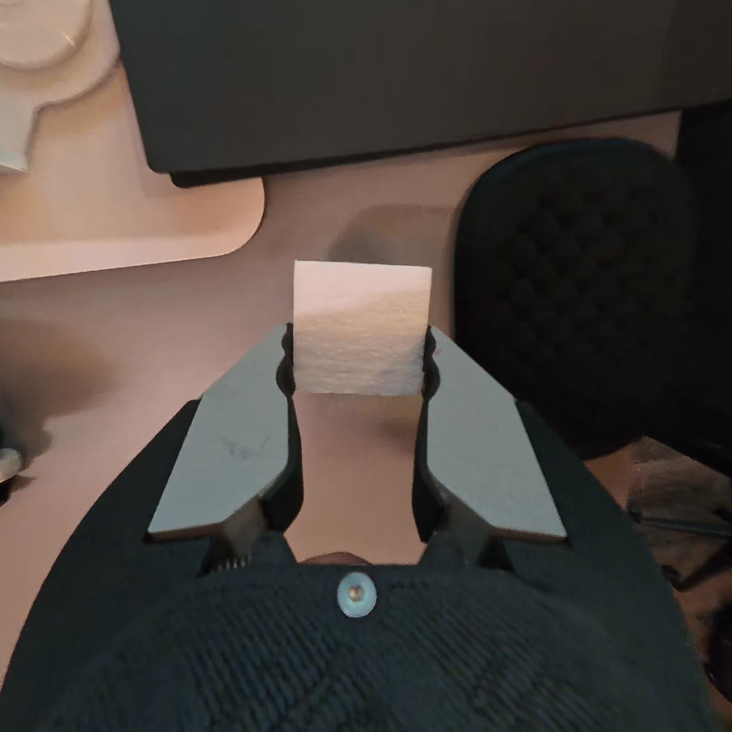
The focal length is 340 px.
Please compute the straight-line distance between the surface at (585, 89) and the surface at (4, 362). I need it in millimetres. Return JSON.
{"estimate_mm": 329}
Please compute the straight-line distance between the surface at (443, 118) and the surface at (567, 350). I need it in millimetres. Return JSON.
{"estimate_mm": 139}
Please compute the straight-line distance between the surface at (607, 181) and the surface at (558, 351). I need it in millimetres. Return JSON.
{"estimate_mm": 90}
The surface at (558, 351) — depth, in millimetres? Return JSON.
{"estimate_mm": 194}
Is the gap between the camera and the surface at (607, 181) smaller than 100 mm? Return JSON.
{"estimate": false}
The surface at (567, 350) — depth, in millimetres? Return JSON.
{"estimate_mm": 195}
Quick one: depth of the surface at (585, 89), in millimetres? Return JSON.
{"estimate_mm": 163}
